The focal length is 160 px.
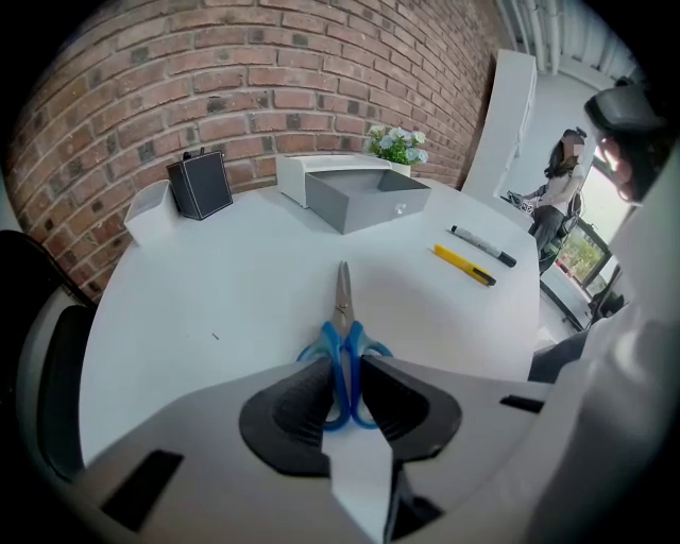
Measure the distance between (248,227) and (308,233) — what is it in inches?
4.07

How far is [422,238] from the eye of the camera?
25.0cm

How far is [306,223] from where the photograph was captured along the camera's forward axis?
0.817ft

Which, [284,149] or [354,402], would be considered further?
[284,149]

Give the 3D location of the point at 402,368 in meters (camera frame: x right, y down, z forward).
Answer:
(0.034, 0.054, 0.082)

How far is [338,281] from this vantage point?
0.548 ft

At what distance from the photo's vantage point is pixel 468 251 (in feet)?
0.789

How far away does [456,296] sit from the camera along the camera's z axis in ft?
0.549

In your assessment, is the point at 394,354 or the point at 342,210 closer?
the point at 394,354

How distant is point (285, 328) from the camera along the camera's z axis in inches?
5.01

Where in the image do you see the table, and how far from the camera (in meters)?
[211,309], 0.129 meters

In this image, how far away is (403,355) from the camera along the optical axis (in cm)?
12.0

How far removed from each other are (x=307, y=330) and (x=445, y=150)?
1185 millimetres

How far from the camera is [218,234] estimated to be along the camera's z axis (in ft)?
0.709

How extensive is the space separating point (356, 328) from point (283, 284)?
8.8 centimetres

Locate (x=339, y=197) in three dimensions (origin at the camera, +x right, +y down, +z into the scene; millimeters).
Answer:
(-4, -104, 201)

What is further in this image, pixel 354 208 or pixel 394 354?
pixel 354 208

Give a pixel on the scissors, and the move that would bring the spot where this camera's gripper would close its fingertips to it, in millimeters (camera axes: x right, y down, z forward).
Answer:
(343,307), offset (-7, -23, 35)

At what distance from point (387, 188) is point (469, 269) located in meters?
0.287
